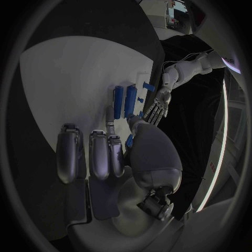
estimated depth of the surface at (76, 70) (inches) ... 2.4
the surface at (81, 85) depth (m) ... 0.075
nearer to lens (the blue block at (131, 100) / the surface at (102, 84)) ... surface at (102, 84)
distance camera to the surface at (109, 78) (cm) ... 11.1
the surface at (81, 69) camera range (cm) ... 6.6
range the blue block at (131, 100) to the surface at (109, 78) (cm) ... 6.2
